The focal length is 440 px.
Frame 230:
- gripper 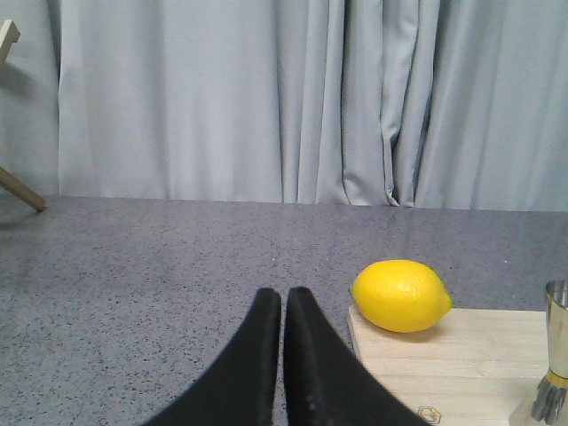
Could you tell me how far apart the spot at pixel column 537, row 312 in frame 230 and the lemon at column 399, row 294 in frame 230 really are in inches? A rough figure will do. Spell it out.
seven inches
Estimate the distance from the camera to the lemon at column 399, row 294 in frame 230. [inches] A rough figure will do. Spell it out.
fifteen inches
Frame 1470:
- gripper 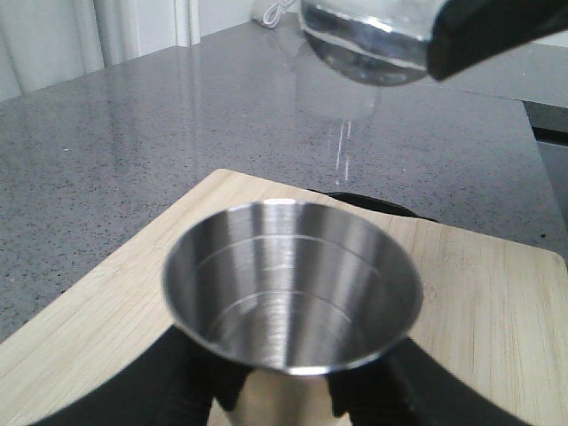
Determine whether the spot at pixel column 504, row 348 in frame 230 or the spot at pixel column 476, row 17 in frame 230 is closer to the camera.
the spot at pixel column 504, row 348 in frame 230
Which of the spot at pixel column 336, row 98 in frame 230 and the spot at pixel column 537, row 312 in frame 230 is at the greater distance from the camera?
the spot at pixel column 336, row 98 in frame 230
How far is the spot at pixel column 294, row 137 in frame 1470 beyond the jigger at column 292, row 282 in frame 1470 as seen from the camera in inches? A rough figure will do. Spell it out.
fifteen inches
